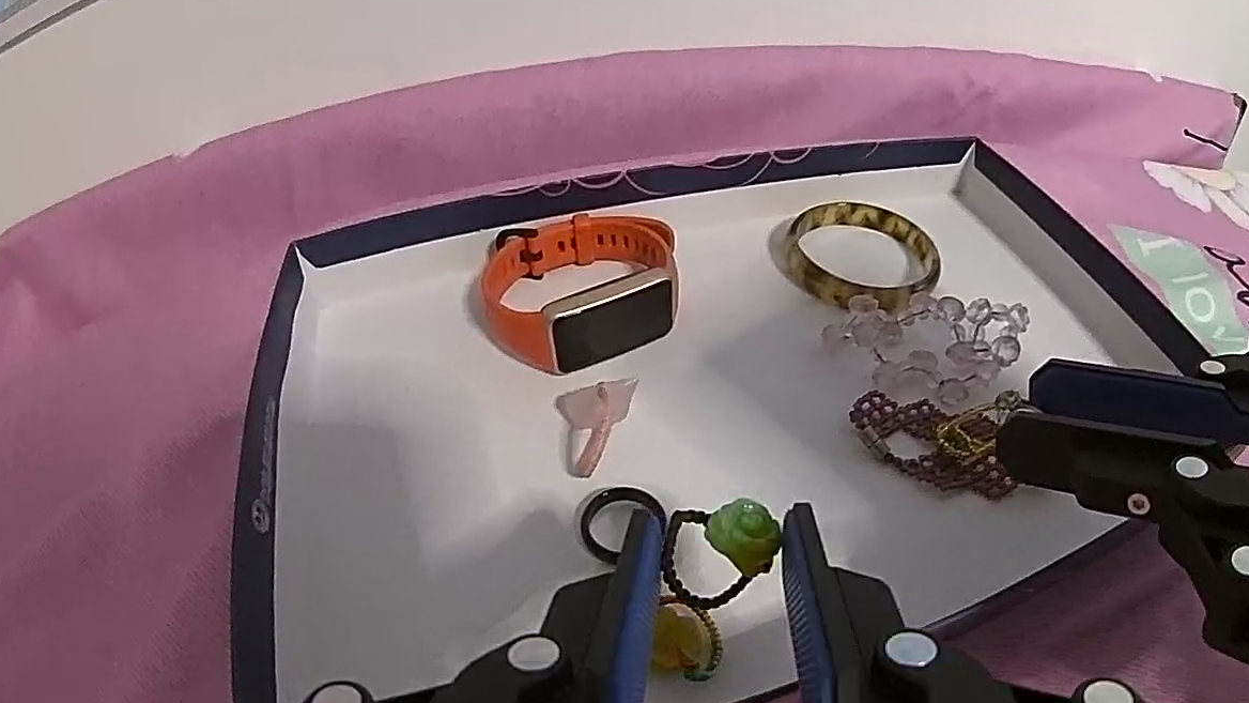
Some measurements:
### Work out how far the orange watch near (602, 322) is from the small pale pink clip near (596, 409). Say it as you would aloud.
Three centimetres

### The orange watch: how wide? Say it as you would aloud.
Six centimetres

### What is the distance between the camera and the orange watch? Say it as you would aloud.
Twenty centimetres

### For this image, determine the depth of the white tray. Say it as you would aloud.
Seventeen centimetres

